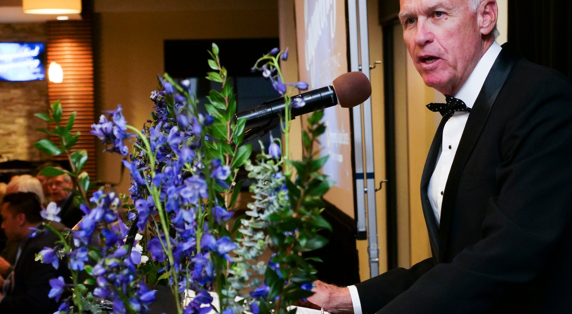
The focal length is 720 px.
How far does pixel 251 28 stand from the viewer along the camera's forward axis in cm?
1296

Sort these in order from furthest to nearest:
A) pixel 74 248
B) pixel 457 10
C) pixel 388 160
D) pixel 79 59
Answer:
pixel 79 59 > pixel 388 160 > pixel 457 10 > pixel 74 248

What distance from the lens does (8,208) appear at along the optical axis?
172 inches

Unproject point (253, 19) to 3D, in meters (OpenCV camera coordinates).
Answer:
(-0.59, -2.48, 12.97)

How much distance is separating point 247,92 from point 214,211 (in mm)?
13179

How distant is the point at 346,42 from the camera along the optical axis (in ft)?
9.77

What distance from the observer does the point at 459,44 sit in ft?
4.97

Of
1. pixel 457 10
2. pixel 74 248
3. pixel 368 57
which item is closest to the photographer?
pixel 74 248

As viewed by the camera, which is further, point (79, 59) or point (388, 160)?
point (79, 59)

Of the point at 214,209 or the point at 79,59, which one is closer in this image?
the point at 214,209

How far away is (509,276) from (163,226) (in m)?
0.75

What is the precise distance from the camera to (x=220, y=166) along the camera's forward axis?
2.17ft

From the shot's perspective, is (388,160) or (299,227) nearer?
(299,227)

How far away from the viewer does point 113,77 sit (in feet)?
41.7

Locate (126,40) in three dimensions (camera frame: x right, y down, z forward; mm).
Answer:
(-2795, -2051, 12647)

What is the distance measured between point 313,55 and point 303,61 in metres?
0.70

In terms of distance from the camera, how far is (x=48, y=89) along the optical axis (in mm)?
12036

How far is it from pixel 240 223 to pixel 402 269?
986 millimetres

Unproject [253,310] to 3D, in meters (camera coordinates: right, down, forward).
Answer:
(-0.03, 0.15, 0.70)

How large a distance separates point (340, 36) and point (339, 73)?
0.17m

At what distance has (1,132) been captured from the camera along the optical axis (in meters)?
12.6

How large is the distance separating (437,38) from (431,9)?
0.06 metres

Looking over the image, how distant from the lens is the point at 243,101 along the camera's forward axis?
14059 mm
